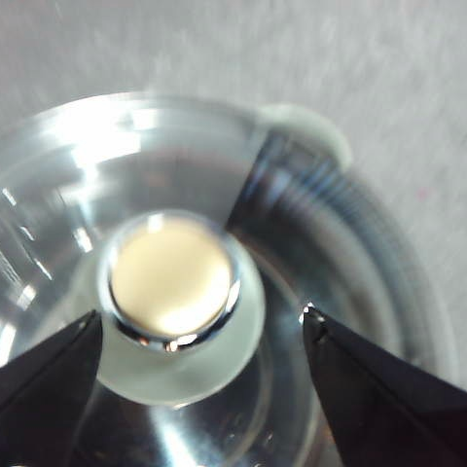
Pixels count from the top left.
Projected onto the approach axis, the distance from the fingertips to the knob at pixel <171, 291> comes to 0.01 metres.
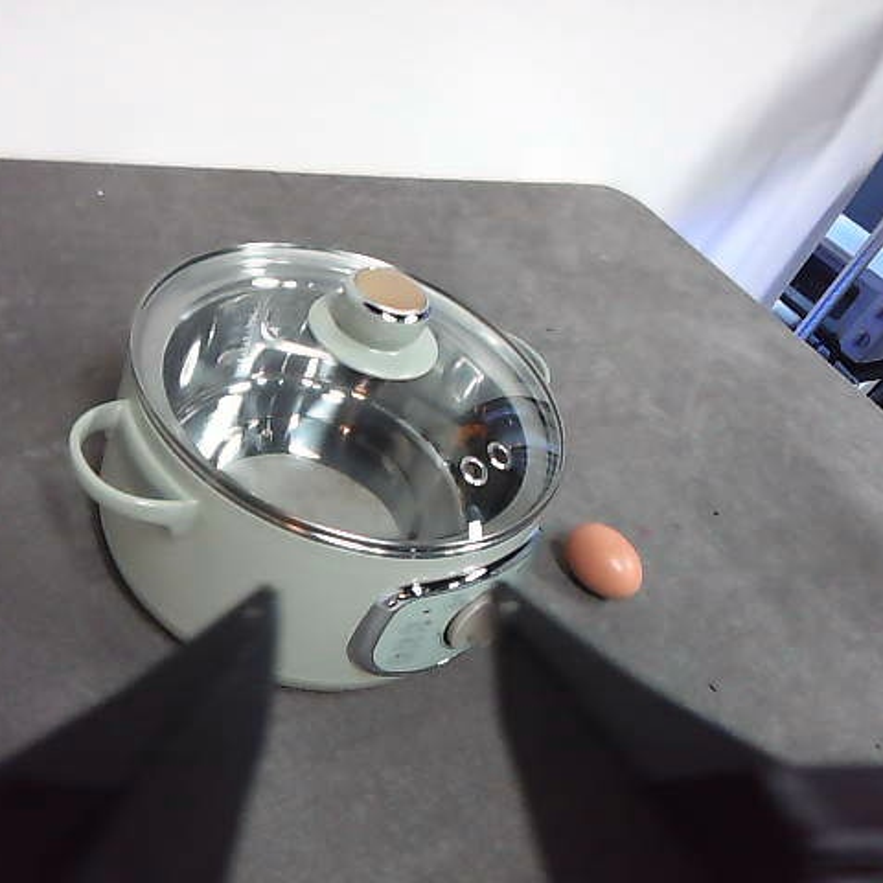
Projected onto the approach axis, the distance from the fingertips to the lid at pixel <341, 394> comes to 0.40 metres.
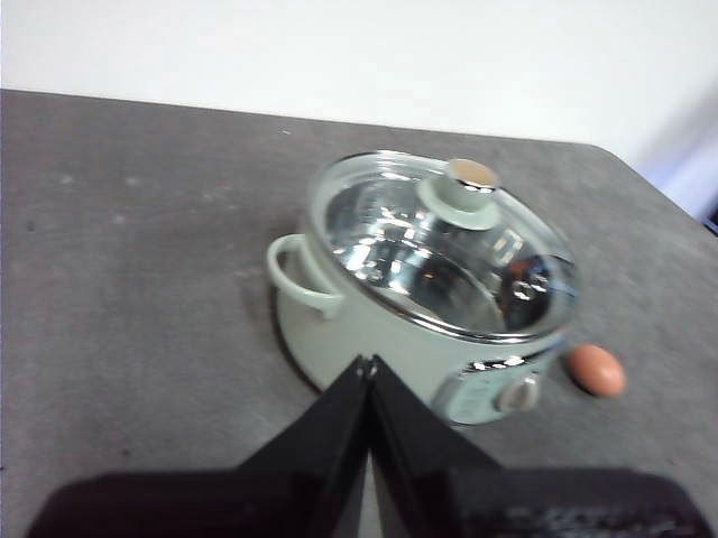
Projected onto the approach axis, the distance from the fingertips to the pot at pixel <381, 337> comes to 0.19 metres.
